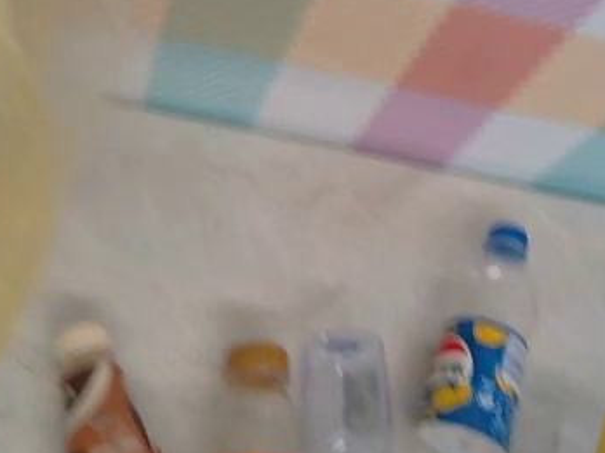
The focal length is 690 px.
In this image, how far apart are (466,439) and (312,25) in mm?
279

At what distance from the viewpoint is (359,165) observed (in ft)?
1.850

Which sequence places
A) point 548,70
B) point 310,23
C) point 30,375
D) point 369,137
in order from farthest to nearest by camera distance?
1. point 369,137
2. point 548,70
3. point 310,23
4. point 30,375

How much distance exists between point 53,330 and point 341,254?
21.5 centimetres

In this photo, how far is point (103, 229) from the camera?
0.465 metres

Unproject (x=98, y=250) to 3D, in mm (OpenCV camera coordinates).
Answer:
(-139, 17, 457)

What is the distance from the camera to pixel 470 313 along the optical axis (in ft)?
1.752

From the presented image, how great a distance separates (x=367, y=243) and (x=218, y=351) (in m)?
0.148

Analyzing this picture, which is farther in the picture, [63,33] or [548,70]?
[548,70]

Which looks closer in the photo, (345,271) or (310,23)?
(310,23)

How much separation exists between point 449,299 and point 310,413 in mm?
167

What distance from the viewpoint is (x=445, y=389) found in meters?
0.450

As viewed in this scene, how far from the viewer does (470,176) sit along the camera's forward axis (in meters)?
0.600

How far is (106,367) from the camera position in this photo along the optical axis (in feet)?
1.290

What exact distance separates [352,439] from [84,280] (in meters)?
0.198

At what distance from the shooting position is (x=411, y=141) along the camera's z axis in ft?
1.862

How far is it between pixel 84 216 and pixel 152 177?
5.9cm

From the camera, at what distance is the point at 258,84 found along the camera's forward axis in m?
0.501

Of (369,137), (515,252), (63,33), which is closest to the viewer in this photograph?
(63,33)

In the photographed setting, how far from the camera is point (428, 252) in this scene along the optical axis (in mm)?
548

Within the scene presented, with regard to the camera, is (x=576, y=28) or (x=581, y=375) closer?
(x=576, y=28)

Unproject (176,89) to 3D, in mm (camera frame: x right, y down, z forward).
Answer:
(-95, -104, 505)

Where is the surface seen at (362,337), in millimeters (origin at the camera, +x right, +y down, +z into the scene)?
(38, 71, 449)
